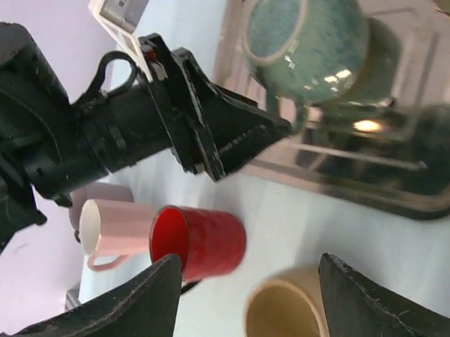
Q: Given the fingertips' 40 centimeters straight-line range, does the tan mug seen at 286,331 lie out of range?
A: no
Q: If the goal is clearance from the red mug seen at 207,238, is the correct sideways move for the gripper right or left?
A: right
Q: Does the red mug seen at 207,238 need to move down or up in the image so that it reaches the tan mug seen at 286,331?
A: down
